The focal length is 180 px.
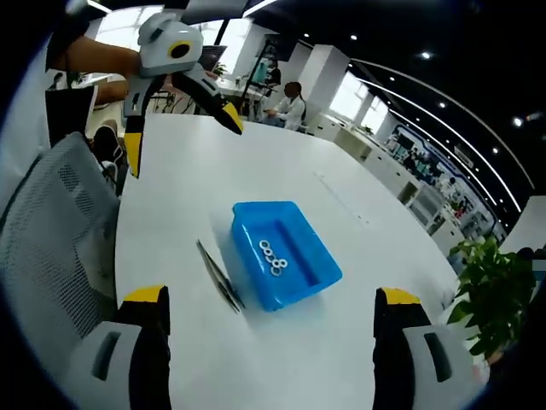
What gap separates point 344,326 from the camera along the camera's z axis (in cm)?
23.1

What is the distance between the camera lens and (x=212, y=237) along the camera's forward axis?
0.910 feet

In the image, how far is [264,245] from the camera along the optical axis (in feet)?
0.998

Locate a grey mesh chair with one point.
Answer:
(51,248)

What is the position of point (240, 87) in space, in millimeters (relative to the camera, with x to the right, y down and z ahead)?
(-490, -1730, 2114)

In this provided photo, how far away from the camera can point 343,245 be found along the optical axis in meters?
0.386

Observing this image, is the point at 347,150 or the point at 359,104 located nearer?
the point at 347,150

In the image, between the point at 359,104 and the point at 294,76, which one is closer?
the point at 294,76

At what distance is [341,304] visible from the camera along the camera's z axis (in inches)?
10.43

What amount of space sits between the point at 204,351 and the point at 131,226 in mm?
214

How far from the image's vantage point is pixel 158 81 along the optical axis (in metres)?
0.142

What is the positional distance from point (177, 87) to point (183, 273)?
0.843ft

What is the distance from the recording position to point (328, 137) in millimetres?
3149

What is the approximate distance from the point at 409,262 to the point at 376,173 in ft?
7.554

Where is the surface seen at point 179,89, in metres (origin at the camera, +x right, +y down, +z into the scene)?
(-0.132, -0.167, 0.184)

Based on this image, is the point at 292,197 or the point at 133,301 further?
the point at 292,197

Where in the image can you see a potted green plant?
(490, 295)

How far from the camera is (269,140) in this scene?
725mm

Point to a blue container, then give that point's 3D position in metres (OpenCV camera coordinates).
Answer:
(286, 253), at (0.020, 0.077, 0.309)

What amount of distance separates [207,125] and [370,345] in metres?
0.820
